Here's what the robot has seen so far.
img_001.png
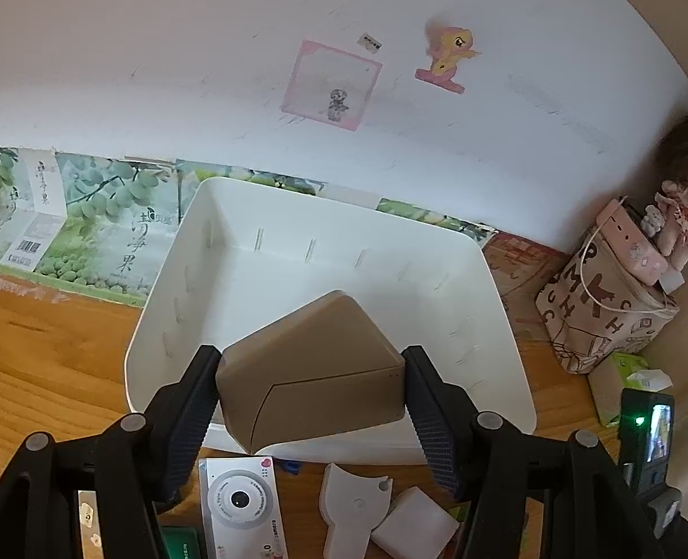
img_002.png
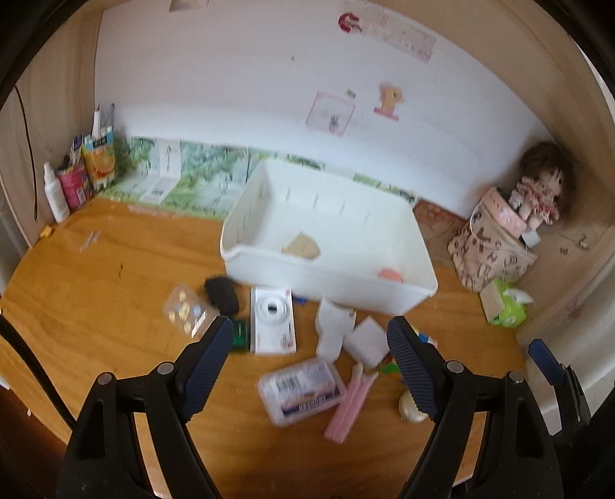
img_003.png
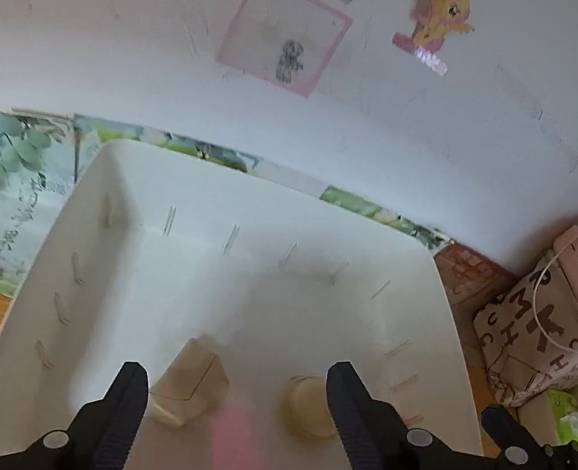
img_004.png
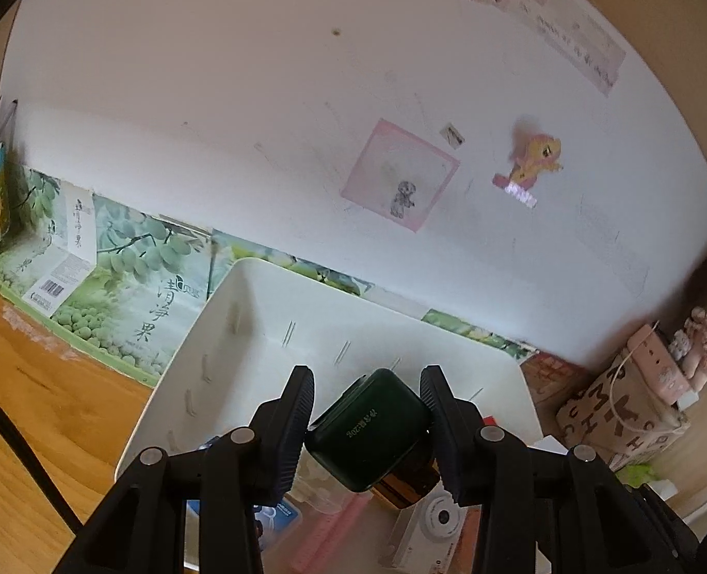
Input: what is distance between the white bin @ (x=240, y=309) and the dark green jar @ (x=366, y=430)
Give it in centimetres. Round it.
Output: ~24 centimetres
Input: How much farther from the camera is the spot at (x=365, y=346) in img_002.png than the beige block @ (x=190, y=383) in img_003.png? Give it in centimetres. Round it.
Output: 8 centimetres
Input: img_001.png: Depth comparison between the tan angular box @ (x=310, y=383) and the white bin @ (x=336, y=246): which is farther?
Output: The white bin
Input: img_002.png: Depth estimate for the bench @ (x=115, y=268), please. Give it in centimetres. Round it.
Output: ~28 centimetres
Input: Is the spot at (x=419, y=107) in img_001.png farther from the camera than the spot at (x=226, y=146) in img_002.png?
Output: No
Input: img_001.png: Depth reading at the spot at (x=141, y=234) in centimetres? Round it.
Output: ~35 centimetres
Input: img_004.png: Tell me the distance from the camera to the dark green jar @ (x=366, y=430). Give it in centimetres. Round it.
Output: ~8 centimetres
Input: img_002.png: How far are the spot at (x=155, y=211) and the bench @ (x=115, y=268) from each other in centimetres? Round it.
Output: ~15 centimetres
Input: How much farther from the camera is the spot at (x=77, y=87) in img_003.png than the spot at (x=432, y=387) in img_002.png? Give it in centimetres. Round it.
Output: 15 centimetres
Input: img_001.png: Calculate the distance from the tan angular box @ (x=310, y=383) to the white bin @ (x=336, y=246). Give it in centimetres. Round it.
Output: ~30 centimetres
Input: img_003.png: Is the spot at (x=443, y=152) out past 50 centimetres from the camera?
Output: No
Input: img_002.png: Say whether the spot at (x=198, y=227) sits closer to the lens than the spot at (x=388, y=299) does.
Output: No
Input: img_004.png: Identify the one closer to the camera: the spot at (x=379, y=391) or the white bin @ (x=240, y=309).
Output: The spot at (x=379, y=391)
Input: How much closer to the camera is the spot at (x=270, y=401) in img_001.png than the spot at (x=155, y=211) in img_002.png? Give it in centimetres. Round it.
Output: 28 centimetres
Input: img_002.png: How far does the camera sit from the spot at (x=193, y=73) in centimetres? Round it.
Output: ~29 centimetres
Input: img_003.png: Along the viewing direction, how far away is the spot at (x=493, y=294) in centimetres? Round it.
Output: ~44 centimetres
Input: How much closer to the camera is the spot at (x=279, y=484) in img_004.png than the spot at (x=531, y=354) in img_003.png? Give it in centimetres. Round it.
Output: 28 centimetres
